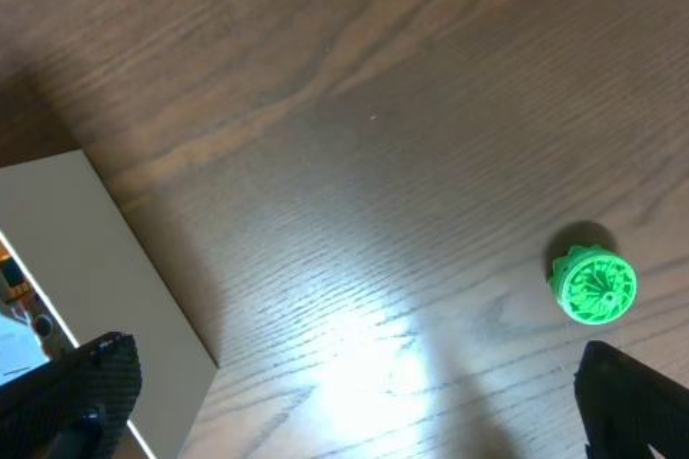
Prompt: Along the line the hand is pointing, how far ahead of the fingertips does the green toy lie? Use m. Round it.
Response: Approx. 0.19 m

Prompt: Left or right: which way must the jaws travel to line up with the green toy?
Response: Right

